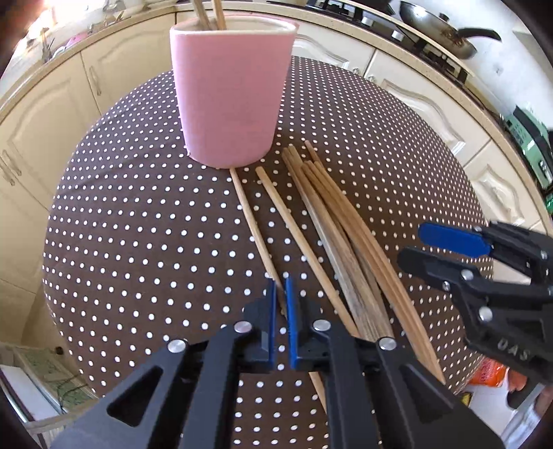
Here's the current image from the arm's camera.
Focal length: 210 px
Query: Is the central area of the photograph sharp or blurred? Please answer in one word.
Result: Sharp
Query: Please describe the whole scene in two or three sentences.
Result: A dark surface covered with white dots holds several thin wooden sticks and a pink cup with sticks inside it. Black gripper parts with blue pieces extend into view from the lower edge and the right side. Cream-coloured cabinets and a kitchen counter with a pan on it are visible in the background.
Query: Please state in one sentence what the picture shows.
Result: The picture shows a gripper reaching towards several thin wooden sticks on a dotted surface, with a pink cup standing nearby.
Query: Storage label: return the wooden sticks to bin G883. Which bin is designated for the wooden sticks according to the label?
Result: Bin G883
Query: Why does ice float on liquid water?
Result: Ice floats because it is less dense than liquid water.
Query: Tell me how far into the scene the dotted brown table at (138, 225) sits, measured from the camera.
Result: about 128 mm
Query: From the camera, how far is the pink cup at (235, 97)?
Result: about 102 mm
